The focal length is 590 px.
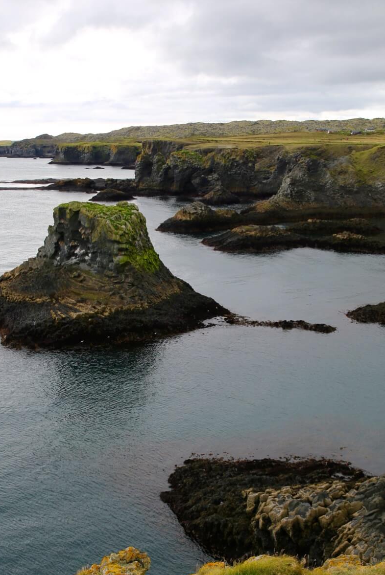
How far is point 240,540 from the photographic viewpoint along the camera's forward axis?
2279 centimetres

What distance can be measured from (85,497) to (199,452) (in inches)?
271

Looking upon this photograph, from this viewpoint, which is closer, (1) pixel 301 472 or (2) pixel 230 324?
(1) pixel 301 472

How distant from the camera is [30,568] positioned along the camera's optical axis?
67.4 ft

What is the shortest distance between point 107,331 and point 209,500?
2470cm

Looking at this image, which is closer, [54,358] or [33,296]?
[54,358]

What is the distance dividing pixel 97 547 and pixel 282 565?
10.2 meters

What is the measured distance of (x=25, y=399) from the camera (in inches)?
1417

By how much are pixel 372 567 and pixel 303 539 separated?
7.37m

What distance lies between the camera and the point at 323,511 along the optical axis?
23.0 meters

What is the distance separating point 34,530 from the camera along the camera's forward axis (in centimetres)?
2278

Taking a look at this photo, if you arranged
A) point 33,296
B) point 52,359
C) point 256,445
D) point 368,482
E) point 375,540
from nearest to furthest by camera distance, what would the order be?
1. point 375,540
2. point 368,482
3. point 256,445
4. point 52,359
5. point 33,296

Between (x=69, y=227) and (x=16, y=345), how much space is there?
14456 millimetres

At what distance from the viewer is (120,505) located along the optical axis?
25.1m

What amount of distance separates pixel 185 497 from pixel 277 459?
5.80 meters

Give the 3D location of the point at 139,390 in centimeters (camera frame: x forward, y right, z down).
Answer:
(3792, -347, 682)

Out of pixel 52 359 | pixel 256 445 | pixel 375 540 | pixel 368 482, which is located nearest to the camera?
pixel 375 540

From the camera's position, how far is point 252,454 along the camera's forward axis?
29571mm

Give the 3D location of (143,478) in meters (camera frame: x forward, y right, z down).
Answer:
(27.45, -2.35, 9.25)

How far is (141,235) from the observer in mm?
57198

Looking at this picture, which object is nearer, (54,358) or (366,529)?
(366,529)

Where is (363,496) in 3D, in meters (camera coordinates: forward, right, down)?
(23.48, 6.99, 8.60)

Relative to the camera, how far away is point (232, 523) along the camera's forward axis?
2335cm
